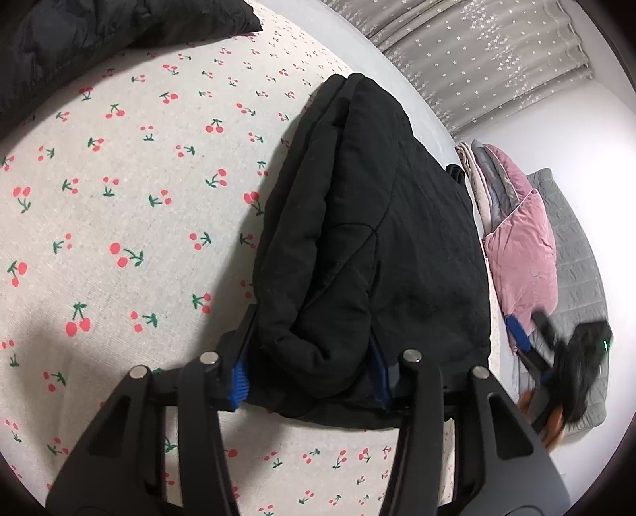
Between the spot at pixel (190,85) and the spot at pixel (483,202), which is at greater depth?
The spot at pixel (483,202) is further.

What distance separates the bed at pixel (131,205) from the camera? Roughly is fine.
The camera is 4 in from the bed at pixel (131,205).

Please report the distance between the lens and the spot at pixel (369,450). Roughly is fine.
About 6 in.

What's the camera's distance to the spot at pixel (156,327)? Roughly is fine.
The spot at pixel (156,327) sits about 4 in away.

hey which is further back, the spot at pixel (335,230) or the spot at pixel (213,224)
The spot at pixel (213,224) is the farther one.

In this picture, how far from the camera is the spot at pixel (309,176)? Roughly is fine.
Around 5 in.

What is the direct line distance between the bed at pixel (131,205) and the spot at pixel (156,327)? Roughly is fine.
Approximately 3 in.

